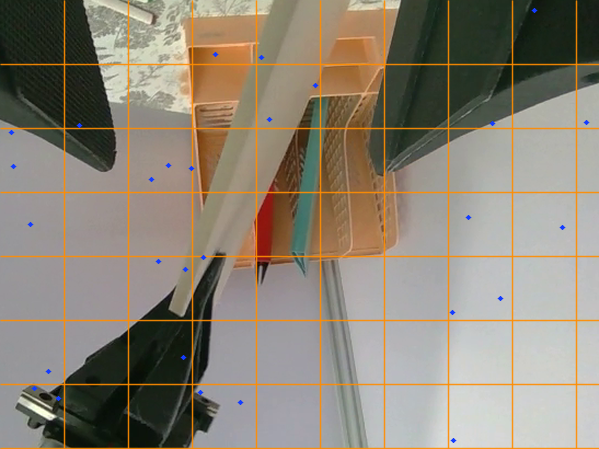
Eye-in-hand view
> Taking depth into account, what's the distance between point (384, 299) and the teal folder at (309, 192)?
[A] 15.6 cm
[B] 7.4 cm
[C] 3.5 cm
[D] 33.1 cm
[D]
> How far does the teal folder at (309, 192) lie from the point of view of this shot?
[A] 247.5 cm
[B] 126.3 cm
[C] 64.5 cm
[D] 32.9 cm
[C]
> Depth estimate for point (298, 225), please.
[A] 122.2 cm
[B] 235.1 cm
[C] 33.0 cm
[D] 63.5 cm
[D]
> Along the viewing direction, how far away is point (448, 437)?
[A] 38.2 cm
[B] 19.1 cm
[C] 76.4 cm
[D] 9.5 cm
[C]
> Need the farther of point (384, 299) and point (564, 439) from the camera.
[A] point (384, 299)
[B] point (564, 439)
[A]
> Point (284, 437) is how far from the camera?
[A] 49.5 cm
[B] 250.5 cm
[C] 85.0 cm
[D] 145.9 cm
[C]
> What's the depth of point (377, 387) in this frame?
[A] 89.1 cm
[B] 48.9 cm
[A]
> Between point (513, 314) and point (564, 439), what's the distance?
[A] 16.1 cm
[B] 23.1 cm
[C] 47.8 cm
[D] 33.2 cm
[A]
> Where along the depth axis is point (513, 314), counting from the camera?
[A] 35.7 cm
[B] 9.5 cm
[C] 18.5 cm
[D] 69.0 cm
[D]
